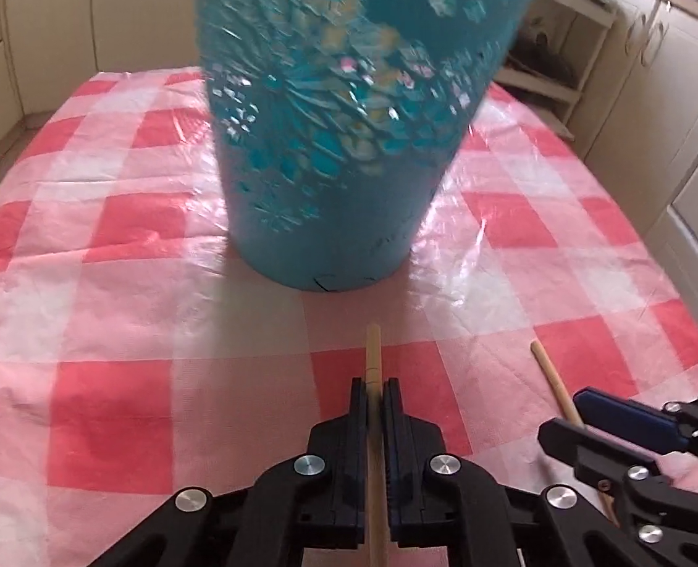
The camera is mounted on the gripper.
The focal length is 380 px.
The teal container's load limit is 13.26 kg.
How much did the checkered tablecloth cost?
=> I can't tell from the photo.
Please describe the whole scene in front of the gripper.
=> A tall teal container with a floral pattern stands on a table covered with a shiny red and white checkered cloth. In front of it, a black gripper holds a thin wooden stick, and another stick is by a second black gripper or tool on the right. Pale cupboards and some open shelves are in the background.
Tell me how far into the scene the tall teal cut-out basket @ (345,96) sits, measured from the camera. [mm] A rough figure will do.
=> 95 mm.
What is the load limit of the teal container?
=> 13.26 kg
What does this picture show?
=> It shows a black gripper holding a thin wooden stick in front of a teal floral container on a red and white checkered tablecloth.
